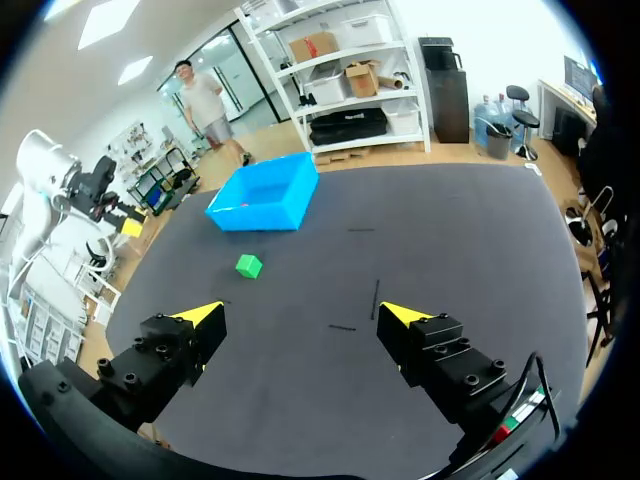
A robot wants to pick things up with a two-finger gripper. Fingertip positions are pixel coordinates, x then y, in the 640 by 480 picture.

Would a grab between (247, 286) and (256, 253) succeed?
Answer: Yes

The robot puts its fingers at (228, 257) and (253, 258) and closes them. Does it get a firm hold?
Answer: No

